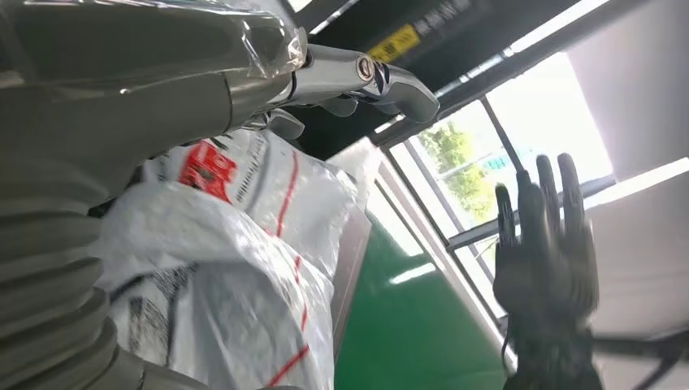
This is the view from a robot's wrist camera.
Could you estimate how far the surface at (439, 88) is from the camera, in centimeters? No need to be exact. 40 cm
